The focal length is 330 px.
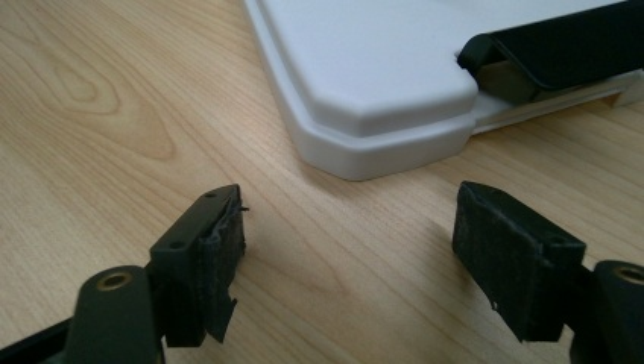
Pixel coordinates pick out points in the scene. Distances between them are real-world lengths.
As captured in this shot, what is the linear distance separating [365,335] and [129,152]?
0.346ft

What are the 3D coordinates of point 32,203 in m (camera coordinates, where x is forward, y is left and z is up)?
(0.113, 0.100, -0.008)

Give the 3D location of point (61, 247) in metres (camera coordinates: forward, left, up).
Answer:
(0.105, 0.084, -0.021)

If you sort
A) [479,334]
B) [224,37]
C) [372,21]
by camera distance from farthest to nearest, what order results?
[224,37] → [372,21] → [479,334]

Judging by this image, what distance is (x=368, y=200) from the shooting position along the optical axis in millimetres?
114

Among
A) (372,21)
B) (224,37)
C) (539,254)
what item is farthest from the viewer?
(224,37)

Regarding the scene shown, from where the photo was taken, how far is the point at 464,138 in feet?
0.373

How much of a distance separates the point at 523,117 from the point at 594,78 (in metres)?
0.037

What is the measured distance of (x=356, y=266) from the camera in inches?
4.04

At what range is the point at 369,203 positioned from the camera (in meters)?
0.113

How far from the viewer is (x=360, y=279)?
10.1 centimetres

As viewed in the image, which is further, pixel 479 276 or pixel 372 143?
pixel 372 143

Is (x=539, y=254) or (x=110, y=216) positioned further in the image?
(x=110, y=216)

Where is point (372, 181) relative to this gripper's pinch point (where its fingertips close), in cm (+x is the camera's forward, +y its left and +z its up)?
(0.6, -0.9, 0.7)

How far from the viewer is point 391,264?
0.338 ft

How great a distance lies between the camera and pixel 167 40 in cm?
15.7

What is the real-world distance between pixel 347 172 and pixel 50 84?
13.6 centimetres

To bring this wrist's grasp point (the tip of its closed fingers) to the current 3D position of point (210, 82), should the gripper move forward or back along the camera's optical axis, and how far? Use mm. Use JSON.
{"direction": "forward", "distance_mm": 30}

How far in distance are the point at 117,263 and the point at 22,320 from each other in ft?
0.091

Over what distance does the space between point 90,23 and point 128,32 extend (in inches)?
0.89

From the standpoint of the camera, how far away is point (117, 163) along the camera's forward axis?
122 mm

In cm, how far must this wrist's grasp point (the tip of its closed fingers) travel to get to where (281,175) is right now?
2.6

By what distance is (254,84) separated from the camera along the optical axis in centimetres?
14.2

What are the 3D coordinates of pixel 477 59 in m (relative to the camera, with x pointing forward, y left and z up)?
(0.101, -0.048, 0.038)

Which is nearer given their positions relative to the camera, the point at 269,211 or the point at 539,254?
the point at 539,254

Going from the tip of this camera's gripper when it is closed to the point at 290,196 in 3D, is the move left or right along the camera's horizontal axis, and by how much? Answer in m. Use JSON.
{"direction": "left", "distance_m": 0.019}

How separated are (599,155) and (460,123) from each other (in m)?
0.062
